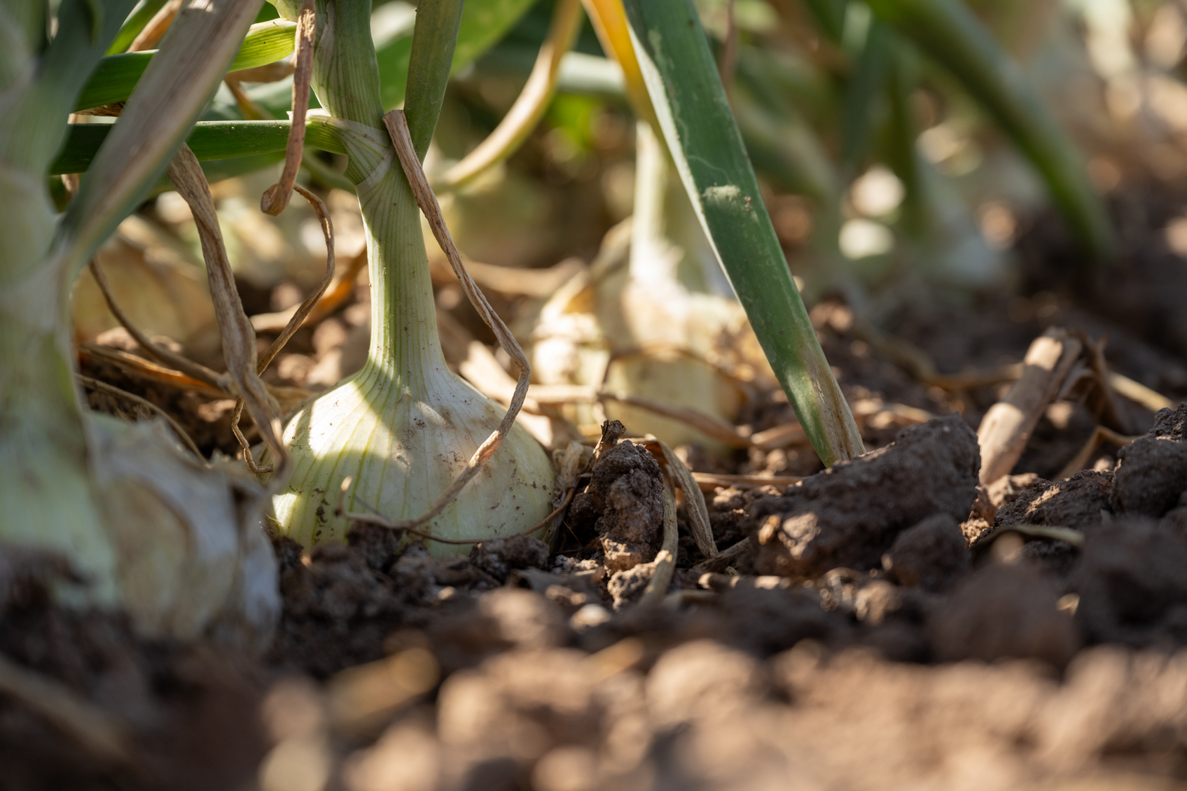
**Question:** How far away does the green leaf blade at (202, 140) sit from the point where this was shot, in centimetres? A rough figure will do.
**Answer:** It's 36 centimetres away.

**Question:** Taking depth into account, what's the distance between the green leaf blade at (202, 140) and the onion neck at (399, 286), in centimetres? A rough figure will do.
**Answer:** approx 7 centimetres

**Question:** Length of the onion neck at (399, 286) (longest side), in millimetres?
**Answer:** Probably 64 millimetres.

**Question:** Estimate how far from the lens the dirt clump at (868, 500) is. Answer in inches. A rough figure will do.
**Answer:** The camera is 13 inches from the dirt clump at (868, 500).

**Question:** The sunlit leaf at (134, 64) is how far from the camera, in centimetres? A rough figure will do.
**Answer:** 34 centimetres, roughly.

